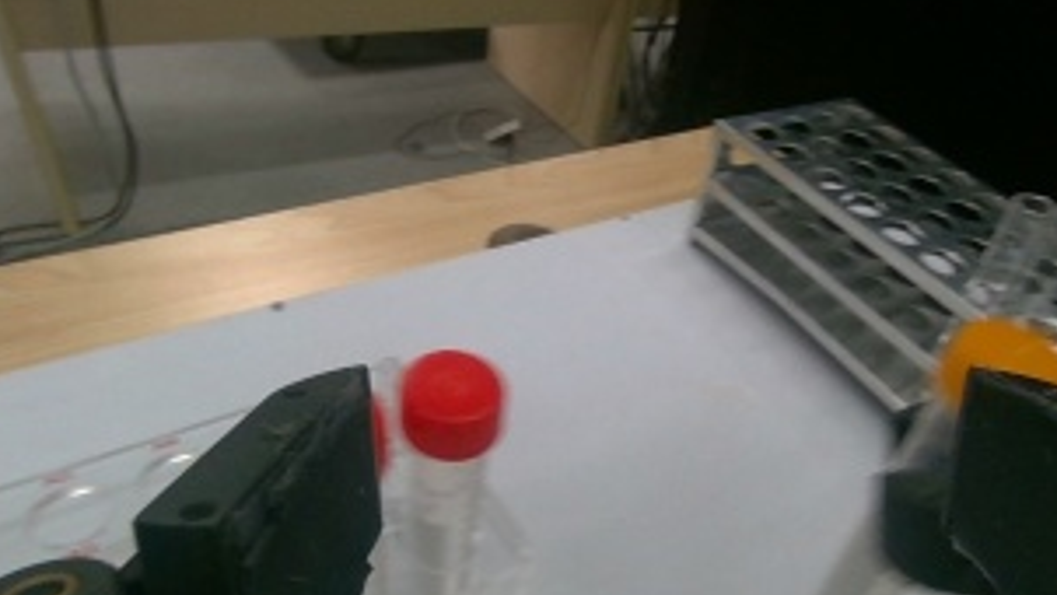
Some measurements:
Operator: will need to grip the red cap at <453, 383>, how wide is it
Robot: 1.8 centimeters
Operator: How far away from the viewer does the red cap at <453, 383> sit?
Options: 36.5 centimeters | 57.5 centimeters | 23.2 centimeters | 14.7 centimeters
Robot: 14.7 centimeters
